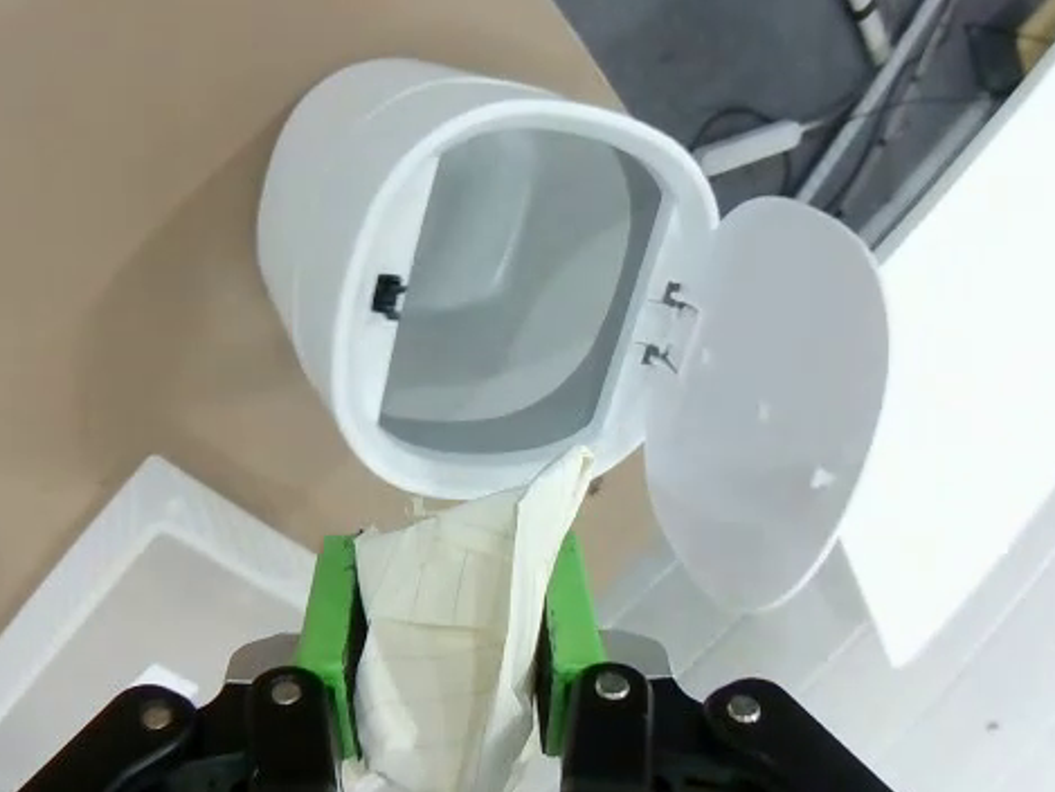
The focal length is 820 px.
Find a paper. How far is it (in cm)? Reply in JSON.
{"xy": [455, 586], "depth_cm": 12.6}
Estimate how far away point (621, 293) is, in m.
0.290
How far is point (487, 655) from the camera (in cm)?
11.8
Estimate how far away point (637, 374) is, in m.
0.286
